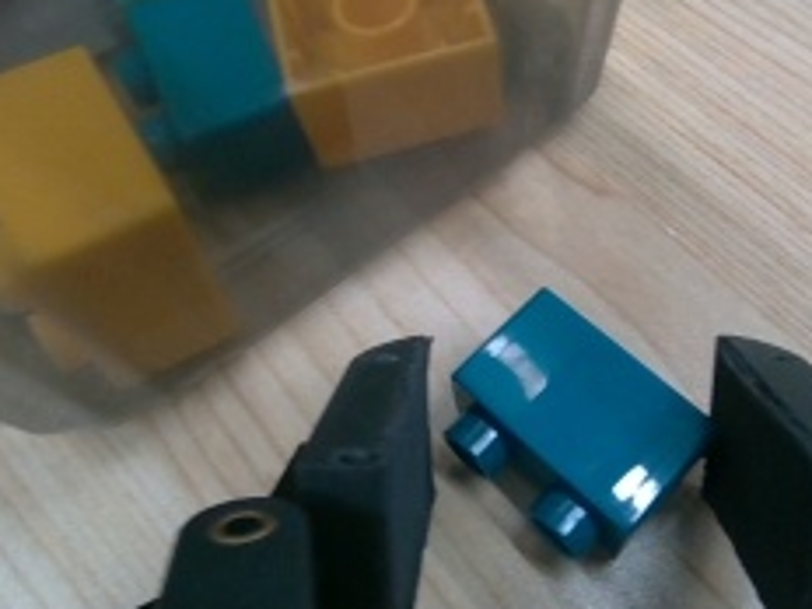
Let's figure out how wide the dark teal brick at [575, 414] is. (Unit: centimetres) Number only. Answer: 1.9
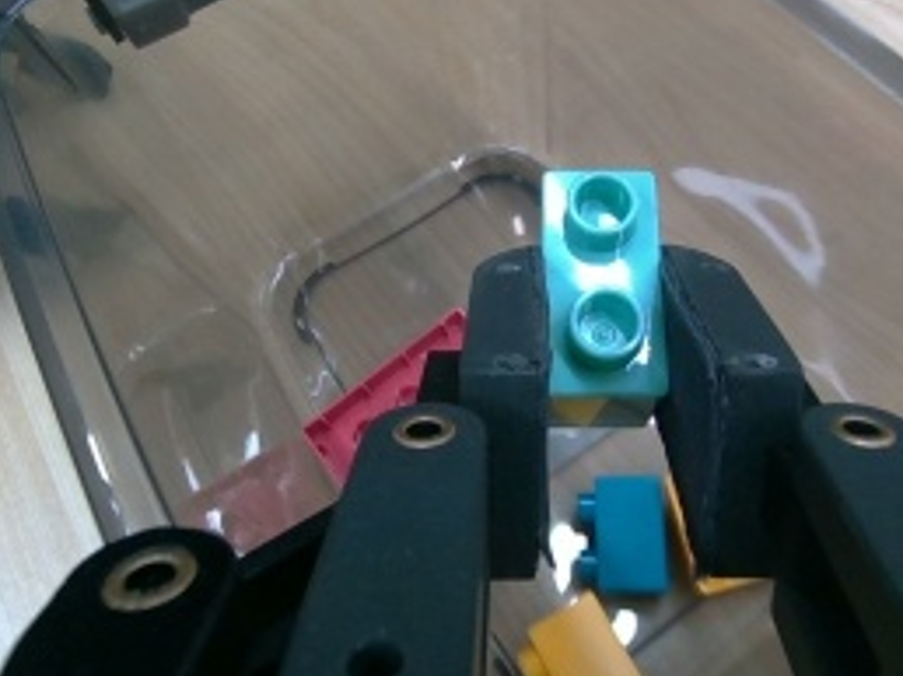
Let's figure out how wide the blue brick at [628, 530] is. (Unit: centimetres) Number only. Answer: 2.2
